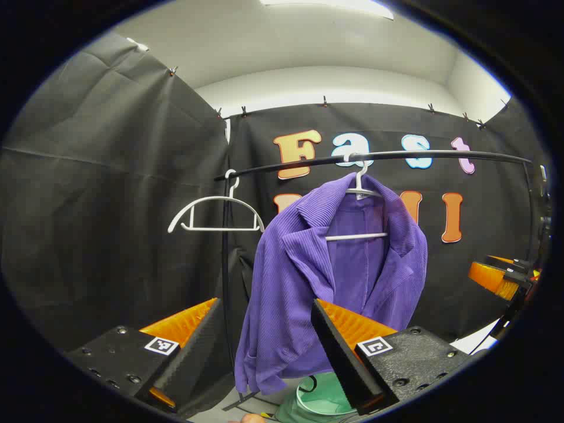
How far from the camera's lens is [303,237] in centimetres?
26.6

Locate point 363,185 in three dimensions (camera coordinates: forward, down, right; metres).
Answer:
(0.354, -0.060, 0.167)

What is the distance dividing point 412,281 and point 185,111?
1.111 m

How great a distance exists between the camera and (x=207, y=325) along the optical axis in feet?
0.317

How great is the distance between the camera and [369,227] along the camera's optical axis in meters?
0.345

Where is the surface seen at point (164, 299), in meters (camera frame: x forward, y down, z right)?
(0.529, 0.375, -0.432)

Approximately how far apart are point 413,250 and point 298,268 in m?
0.226

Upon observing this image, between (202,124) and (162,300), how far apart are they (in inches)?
39.99

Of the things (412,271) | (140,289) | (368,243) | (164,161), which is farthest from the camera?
(164,161)

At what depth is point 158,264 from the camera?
21.28 inches

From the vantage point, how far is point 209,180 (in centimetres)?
95.8

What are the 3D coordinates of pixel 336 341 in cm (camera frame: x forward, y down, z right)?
(7.6, 8.0, 3.2)

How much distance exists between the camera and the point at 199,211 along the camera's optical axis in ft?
2.779

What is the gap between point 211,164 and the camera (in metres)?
0.987

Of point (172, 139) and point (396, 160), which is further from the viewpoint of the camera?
point (396, 160)

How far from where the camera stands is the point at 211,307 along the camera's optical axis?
122 millimetres

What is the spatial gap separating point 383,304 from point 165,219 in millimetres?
730

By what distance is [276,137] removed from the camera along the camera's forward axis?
1.135m

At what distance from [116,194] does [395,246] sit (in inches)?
28.06

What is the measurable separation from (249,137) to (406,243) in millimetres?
1197

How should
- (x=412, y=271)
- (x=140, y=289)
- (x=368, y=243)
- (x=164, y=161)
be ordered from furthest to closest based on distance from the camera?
(x=164, y=161) → (x=140, y=289) → (x=368, y=243) → (x=412, y=271)

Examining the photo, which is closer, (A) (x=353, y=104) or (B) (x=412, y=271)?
(B) (x=412, y=271)

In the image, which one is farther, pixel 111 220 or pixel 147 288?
pixel 147 288
